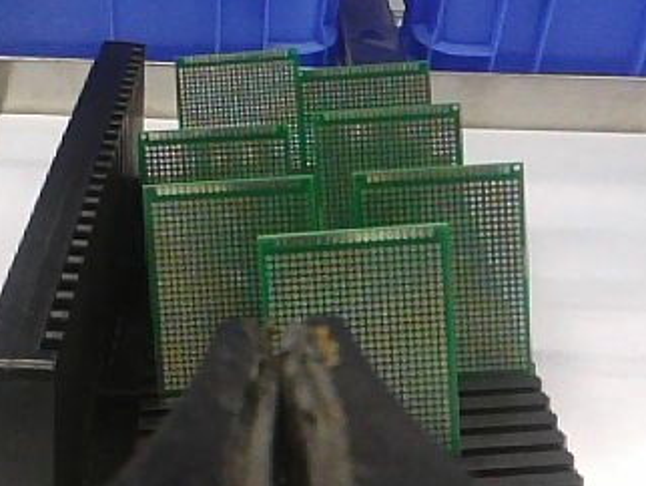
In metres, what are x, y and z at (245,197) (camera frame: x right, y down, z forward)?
(-0.027, -0.016, 0.344)

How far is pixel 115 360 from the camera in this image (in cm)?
37.4

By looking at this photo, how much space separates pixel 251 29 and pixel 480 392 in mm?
316

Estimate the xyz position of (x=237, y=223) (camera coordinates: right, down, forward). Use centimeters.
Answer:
(-3.0, -0.7, 34.6)

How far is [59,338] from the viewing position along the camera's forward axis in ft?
0.87

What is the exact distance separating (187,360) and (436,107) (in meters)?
0.14

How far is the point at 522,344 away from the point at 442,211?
5.6cm

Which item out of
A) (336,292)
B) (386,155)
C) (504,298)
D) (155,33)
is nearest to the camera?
(336,292)

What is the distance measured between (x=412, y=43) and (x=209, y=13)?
13.5cm

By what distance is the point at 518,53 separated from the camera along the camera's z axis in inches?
24.30

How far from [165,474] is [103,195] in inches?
10.30

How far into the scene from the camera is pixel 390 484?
83mm

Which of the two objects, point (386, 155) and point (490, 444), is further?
point (386, 155)

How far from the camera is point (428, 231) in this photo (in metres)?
0.31

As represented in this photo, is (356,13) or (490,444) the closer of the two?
(490,444)

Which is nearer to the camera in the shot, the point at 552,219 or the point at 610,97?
the point at 552,219

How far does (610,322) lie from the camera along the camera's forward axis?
456 mm

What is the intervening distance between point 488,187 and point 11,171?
29.6 centimetres

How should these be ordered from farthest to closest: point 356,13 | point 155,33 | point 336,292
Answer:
1. point 356,13
2. point 155,33
3. point 336,292

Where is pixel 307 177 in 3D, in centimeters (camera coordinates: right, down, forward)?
(-0.5, -2.3, 34.3)

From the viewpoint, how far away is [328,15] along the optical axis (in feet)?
1.98

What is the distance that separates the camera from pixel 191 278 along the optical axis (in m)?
0.35

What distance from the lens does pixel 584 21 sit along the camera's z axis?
606 mm
